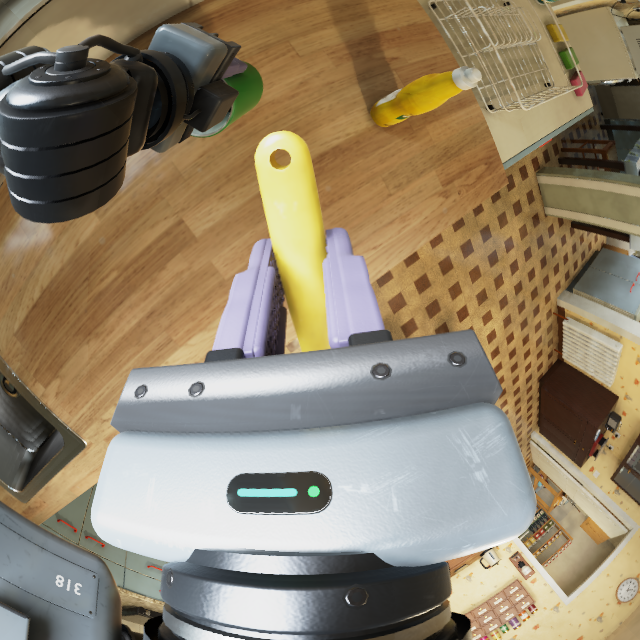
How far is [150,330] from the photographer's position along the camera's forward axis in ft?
1.477

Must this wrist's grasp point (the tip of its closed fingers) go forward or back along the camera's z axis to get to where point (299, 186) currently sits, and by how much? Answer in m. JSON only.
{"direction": "back", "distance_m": 0.038}

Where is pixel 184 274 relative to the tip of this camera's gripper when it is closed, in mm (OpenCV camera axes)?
(-209, -40, 287)

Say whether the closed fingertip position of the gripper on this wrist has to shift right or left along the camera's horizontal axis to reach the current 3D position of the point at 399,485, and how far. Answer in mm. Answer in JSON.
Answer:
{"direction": "right", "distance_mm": 21}

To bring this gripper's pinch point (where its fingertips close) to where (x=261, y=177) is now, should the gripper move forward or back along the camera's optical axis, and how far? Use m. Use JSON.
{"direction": "back", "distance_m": 0.039}

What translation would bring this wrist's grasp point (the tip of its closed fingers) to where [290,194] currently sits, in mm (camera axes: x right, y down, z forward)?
(-4, -19, -36)

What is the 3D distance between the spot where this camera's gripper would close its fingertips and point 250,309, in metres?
0.059

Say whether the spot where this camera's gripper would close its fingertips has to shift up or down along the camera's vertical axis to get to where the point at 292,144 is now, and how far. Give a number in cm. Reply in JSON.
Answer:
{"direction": "up", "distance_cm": 3.6}

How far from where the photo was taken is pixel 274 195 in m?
0.115

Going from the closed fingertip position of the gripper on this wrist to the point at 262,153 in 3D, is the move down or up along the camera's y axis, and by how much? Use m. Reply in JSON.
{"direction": "up", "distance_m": 0.034}

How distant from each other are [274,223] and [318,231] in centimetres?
2.0

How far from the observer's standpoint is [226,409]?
60mm

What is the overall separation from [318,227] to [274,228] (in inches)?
0.76

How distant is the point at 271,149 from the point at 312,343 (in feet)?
0.325

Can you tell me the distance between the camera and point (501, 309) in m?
1.980

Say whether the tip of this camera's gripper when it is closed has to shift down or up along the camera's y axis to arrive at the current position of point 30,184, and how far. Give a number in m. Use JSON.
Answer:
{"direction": "up", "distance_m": 0.025}

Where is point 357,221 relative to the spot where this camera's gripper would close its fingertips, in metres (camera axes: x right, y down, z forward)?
(0.073, -0.137, 0.338)

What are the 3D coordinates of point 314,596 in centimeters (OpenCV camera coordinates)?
(-0.1, 3.7, 2.7)

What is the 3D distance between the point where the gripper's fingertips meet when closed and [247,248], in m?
0.331

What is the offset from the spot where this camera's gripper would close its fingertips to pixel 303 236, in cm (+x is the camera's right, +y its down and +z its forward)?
(0.1, -0.4, -2.4)
